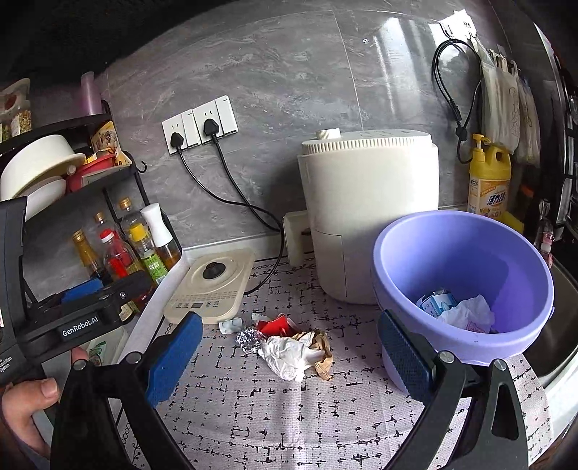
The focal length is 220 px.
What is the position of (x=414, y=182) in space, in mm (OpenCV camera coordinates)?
(150, -78, 225)

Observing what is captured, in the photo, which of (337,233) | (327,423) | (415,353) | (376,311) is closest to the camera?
(415,353)

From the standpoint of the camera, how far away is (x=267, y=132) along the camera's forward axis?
422 mm

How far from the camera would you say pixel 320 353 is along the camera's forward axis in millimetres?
265

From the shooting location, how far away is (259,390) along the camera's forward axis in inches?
10.07

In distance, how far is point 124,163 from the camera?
1.385 feet

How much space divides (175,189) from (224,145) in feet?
0.565

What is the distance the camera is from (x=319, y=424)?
198 millimetres

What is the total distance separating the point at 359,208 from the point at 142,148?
1.750 feet

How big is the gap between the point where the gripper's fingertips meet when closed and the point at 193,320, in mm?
57

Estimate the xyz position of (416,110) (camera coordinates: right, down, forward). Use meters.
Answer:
(0.284, -0.306, 0.362)

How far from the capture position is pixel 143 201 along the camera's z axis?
49.4cm

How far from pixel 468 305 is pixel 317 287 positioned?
0.273m

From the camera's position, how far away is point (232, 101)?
0.386 meters

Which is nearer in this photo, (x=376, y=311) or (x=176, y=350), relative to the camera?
(x=176, y=350)

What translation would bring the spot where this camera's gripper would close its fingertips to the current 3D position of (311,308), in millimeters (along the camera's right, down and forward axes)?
(38, 67, 239)

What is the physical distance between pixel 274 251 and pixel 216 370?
317 mm

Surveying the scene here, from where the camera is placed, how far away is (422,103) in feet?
1.149

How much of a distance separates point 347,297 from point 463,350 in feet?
0.809

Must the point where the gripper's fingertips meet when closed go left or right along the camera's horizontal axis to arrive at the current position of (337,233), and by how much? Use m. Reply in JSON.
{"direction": "right", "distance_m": 0.064}

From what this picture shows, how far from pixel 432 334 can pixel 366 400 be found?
16.7cm

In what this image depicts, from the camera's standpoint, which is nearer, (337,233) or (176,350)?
(176,350)

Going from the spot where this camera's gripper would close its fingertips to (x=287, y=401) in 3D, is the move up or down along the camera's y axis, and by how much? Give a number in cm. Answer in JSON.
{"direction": "down", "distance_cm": 15.6}

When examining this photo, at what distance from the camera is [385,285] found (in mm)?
152

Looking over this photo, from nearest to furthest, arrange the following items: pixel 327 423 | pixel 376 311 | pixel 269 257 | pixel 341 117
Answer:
pixel 327 423 → pixel 376 311 → pixel 341 117 → pixel 269 257

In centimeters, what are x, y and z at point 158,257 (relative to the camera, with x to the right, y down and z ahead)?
(-31.8, 2.3, 47.7)
